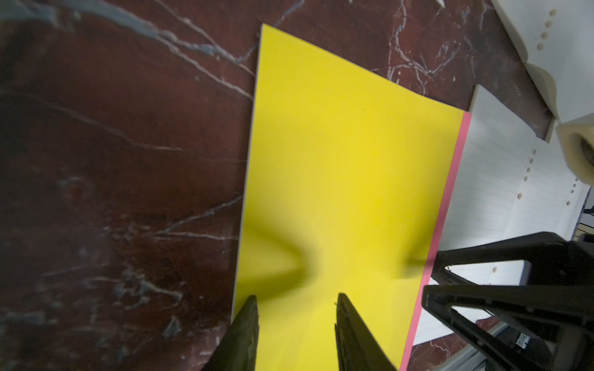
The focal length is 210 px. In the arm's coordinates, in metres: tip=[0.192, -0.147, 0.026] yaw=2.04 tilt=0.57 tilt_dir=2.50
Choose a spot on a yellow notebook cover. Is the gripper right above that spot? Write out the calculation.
Yellow notebook cover: pixel (355, 146)
Spot straight below the gripper: (284, 285)
Error right in the picture ≈ 0.044 m
Error up in the picture ≈ 0.064 m
Picture right, in the arm's axes = (cos(yaw), sin(yaw)) = (cos(2.04), sin(2.04)) = (-0.452, 0.892)
Picture up, in the arm's axes = (-sin(yaw), cos(yaw)) = (-0.892, -0.452)
Move = error right × picture right + error up × picture up = 0.044 × (-0.452, 0.892) + 0.064 × (-0.892, -0.452) = (-0.077, 0.010) m
Goal = tip + move = (0.192, -0.147) + (-0.077, 0.010) = (0.115, -0.137) m
Distance to move = √((-0.077)² + 0.010²) = 0.078 m
Lined up (within 0.02 m)? 0.078 ≥ 0.02, so no
